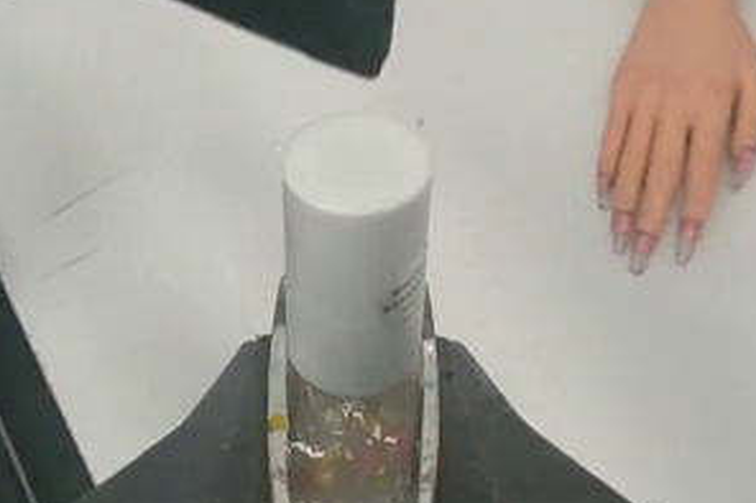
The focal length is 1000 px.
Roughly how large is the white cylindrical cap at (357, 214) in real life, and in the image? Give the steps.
Actual size: about 3.4 cm
Opposite edges: (357, 116), (357, 397)
Size in pixels = 397 - 116 = 281 px
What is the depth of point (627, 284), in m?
0.55
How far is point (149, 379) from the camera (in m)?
0.57
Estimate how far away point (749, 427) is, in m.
0.50
